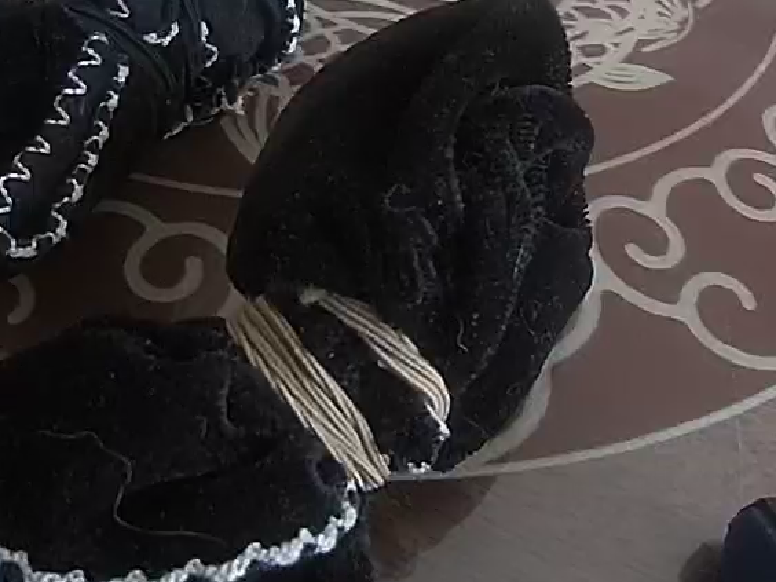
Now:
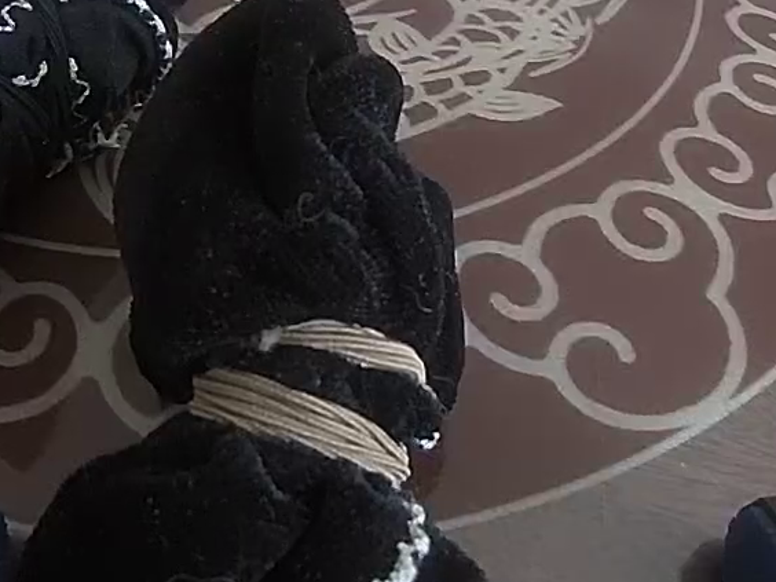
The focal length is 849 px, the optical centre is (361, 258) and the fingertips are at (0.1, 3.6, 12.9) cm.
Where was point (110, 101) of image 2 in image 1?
[236, 68]
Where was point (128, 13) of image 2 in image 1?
out of view
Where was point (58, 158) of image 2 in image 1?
[178, 120]
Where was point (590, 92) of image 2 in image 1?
[697, 69]
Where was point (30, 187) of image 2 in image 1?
[149, 145]
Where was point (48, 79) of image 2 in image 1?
[179, 39]
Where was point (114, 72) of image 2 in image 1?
[242, 40]
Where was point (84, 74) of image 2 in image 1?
[213, 39]
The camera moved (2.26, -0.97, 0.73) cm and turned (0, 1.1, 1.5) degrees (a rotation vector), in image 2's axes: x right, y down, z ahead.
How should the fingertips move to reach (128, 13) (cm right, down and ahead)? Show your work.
In image 1: out of view, so can't triangulate
Depth ≈ 14.6 cm
Right of the camera ≈ -4.2 cm
Down from the camera ≈ -4.5 cm
Offset = (right, down, depth) - fingertips = (-4.2, -4.5, 14.6) - (0.1, 3.6, 12.9) = (-4.3, -8.1, 1.7) cm
Would closing now pinch that exact spot? no
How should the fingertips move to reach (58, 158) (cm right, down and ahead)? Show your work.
In image 1: (178, 120)
Lens distortion: too large to triangulate
Depth ≈ 14.5 cm
Right of the camera ≈ -5.5 cm
Down from the camera ≈ -1.8 cm
Offset = (right, down, depth) - fingertips = (-5.5, -1.8, 14.5) - (0.1, 3.6, 12.9) = (-5.6, -5.4, 1.6) cm
Would closing now pinch that exact spot? no
